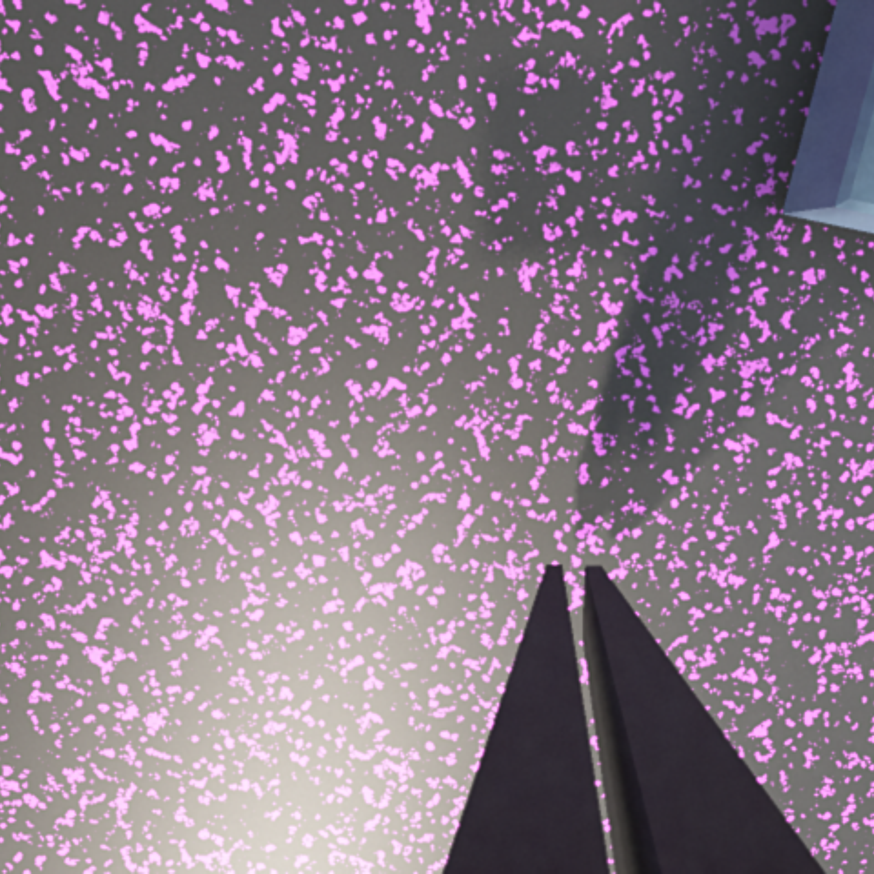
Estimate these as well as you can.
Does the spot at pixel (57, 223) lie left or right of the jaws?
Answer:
left
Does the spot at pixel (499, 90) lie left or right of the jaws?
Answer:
left
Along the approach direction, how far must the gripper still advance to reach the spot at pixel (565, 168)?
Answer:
roughly 2 centimeters
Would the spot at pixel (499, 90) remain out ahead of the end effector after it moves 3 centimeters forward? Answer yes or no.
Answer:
no
